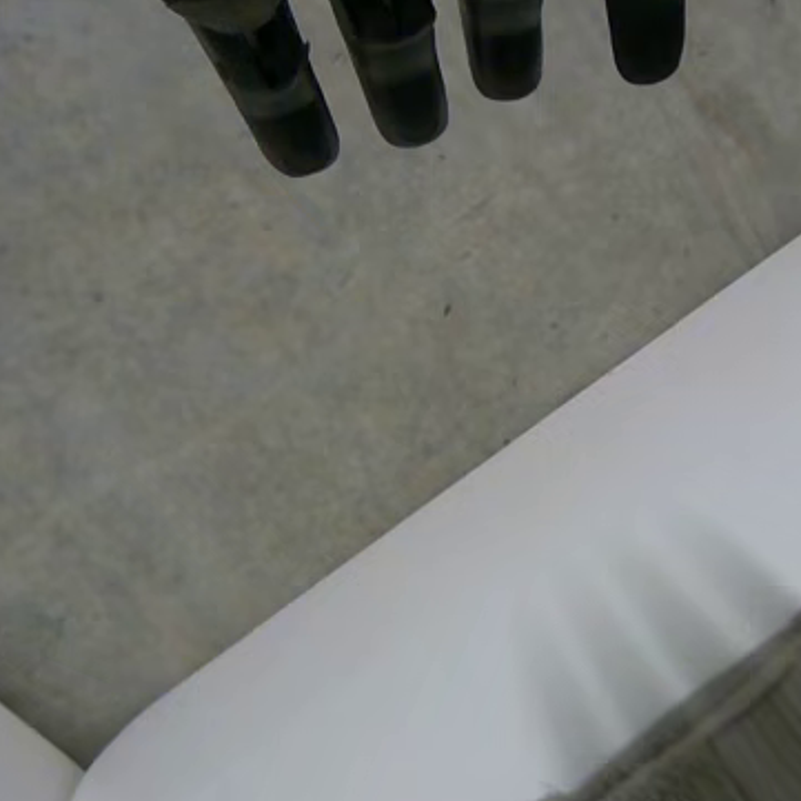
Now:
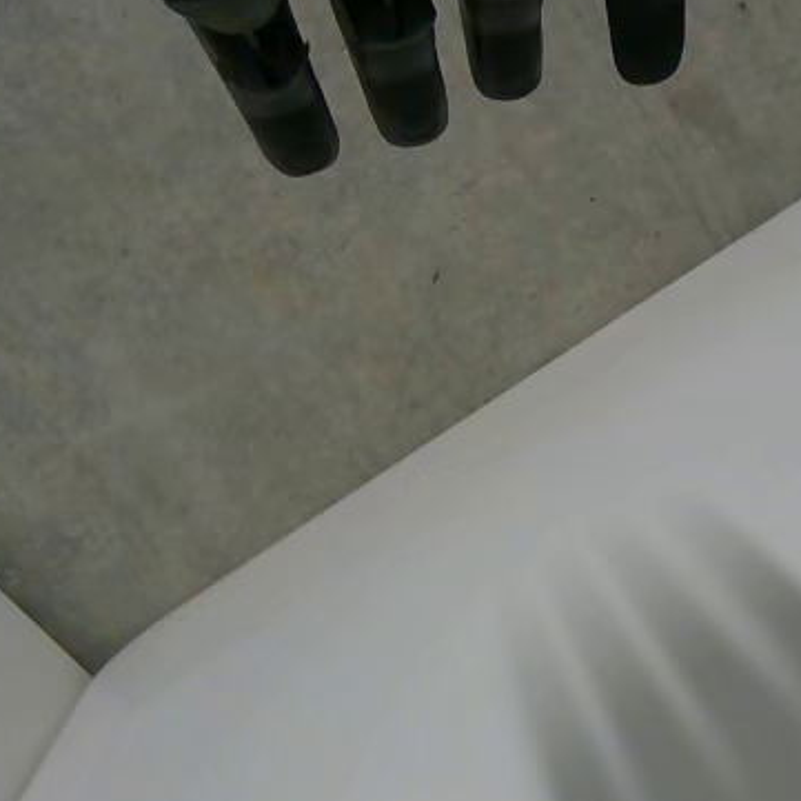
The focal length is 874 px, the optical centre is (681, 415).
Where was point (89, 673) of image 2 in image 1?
[81, 766]
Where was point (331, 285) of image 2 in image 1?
[332, 323]
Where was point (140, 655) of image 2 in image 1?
[137, 747]
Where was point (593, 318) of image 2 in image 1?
[619, 346]
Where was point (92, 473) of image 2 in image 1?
[73, 545]
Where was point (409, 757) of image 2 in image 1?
out of view
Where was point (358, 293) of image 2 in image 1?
[362, 332]
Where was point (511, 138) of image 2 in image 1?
[525, 153]
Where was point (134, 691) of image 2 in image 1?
[132, 796]
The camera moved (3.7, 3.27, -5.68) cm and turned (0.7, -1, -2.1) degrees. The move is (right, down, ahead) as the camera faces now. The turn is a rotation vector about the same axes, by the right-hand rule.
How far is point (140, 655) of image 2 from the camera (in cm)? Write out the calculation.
Match in image 1: (137, 747)
Lens distortion: small
Corrected for the turn = (137, 747) rotated by (-0.7, 1, 2.1) degrees = (144, 736)
Disparity in y = 736 − 655 = 81 px
Pixels from centre = 736 − 415 = 321 px
Depth = (focal length × move down − pixels from centre × move ahead) / disparity = (874 × 3.27 − 321 × (-5.68)) / 81 = (2857.98 − (-1823.28)) / 81 = 4681.26 / 81 = 57.8 cm
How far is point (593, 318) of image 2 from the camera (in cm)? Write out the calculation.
Match in image 1: (619, 346)
Lens distortion: small
Corrected for the turn = (619, 346) rotated by (-0.7, 1, 2.1) degrees = (637, 355)
Disparity in x = 637 − 593 = 44 px
Pixels from centre = 637 − 681 = -44 px
Depth = (focal length × move right − pixels from centre × move ahead) / disparity = (874 × 3.7 − (-44) × (-5.68)) / 44 = (3233.8 − 249.92) / 44 = 2983.88 / 44 = 67.8 cm
